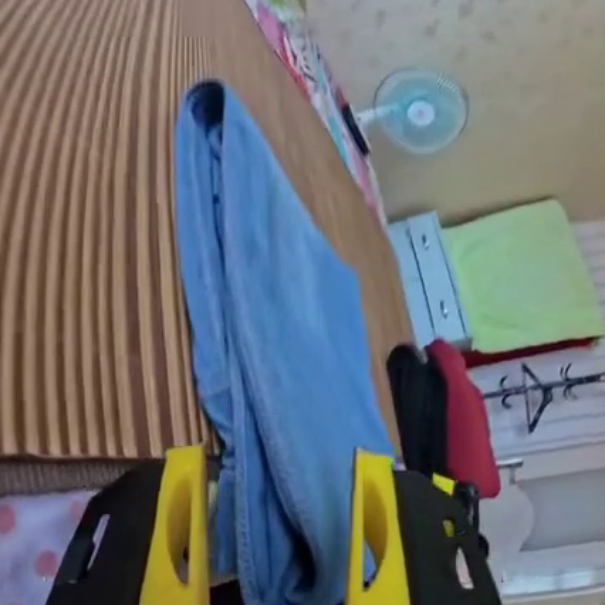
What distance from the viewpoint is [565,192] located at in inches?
89.57

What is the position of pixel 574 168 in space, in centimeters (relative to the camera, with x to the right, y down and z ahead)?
(152.8, -91.1, 207.3)

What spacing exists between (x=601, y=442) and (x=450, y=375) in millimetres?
1898

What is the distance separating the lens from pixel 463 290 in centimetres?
232.5

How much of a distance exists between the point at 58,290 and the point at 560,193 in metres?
2.839

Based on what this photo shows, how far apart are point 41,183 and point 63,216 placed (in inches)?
0.66

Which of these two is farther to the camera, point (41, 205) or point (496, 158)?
point (496, 158)

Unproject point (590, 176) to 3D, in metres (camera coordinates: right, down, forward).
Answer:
(1.684, -0.911, 2.125)

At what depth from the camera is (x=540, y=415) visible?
6.932ft

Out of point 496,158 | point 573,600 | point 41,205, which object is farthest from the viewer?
point 496,158

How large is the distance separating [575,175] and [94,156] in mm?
2698

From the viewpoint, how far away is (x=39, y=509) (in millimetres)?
97

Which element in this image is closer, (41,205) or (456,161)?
(41,205)

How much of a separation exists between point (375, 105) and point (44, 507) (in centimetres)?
170.0

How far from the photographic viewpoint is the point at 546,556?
179.2cm

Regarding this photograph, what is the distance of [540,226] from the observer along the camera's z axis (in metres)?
2.294

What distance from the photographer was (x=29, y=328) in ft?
0.382

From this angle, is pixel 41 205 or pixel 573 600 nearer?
pixel 41 205

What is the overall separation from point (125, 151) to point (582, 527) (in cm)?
268.9

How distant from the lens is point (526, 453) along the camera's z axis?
80.63 inches

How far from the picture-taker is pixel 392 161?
206.8cm

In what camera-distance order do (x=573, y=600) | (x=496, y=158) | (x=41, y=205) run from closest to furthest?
(x=41, y=205) → (x=573, y=600) → (x=496, y=158)

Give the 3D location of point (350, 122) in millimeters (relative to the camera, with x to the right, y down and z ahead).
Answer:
(174, -676, 1477)
